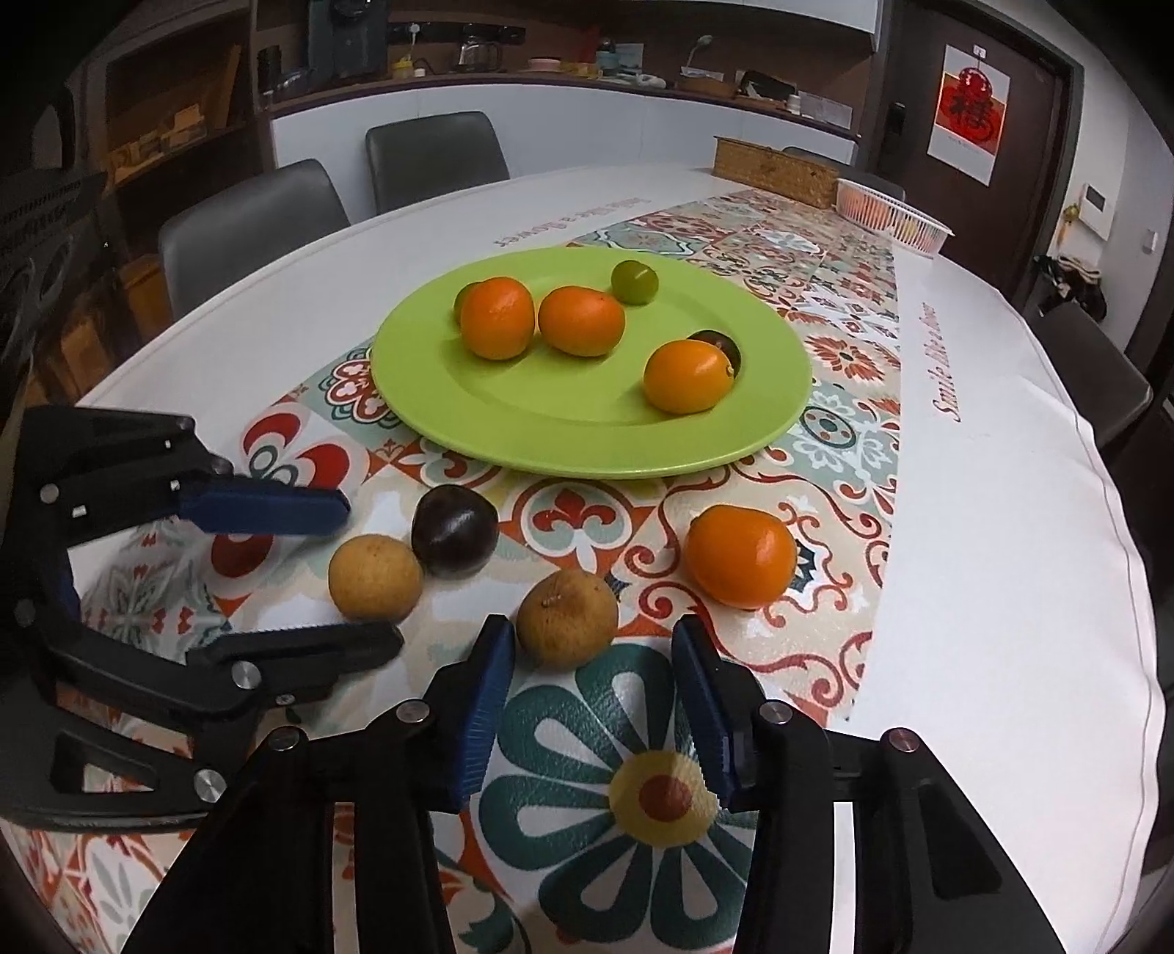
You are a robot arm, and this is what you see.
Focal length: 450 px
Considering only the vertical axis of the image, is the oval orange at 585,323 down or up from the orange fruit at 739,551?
up
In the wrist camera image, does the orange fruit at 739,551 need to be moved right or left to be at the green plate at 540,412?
left
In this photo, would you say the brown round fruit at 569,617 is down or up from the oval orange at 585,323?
down
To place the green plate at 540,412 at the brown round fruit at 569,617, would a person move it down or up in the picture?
down
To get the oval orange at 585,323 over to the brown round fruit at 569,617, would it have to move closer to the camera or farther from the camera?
closer
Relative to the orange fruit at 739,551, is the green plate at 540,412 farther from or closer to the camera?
farther
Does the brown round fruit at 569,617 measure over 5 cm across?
no
